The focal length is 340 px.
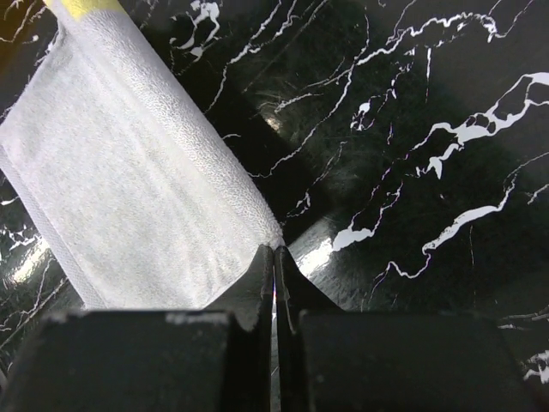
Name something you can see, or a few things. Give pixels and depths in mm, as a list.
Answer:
- towel [129, 197]: 259 mm

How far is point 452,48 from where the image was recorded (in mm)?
197

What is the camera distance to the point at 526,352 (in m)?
0.196

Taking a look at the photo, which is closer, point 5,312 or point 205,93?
point 205,93

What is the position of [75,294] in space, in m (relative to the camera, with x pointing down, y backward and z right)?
(0.077, -0.303, -0.185)

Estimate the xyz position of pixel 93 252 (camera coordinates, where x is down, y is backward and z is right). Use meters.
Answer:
(0.035, -0.275, -0.152)

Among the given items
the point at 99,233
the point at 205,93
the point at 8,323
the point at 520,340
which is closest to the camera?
the point at 520,340

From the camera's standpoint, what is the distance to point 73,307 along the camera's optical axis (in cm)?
30.4

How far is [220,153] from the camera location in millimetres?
151

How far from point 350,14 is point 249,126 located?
0.321 ft

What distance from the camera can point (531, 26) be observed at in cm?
18.5

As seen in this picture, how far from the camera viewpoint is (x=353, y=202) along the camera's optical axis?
221mm

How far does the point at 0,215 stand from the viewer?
1.069ft

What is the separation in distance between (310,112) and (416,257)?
0.117 metres

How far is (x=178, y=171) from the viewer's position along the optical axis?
0.239 metres

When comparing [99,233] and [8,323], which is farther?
[8,323]

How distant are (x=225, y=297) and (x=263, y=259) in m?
0.036

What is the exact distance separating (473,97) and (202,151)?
16.1 centimetres
